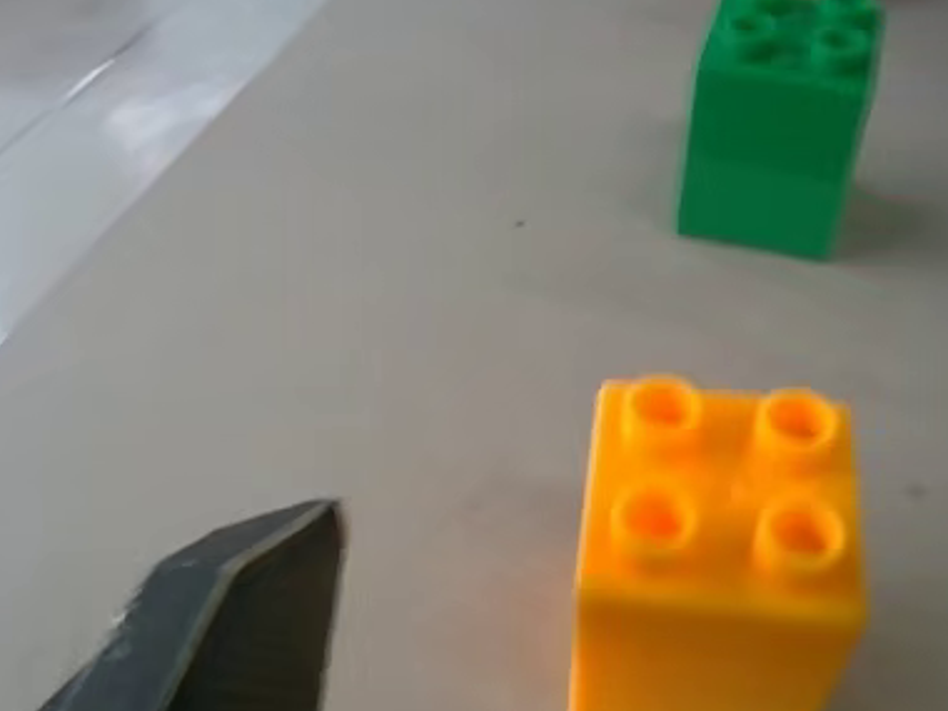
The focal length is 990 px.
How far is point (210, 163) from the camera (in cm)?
21.4
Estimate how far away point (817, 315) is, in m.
0.180
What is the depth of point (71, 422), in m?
0.166
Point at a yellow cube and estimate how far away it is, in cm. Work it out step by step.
Pixel: (719, 562)
Opposite edges: (578, 555), (862, 578)
Apparent size = √((862 − 578)² + (578 − 555)²) = 285 px
Physical size ≈ 3.0 cm
Depth = focal length × physical size / apparent size = 990 × 3.0 / 285 = 10.4 cm
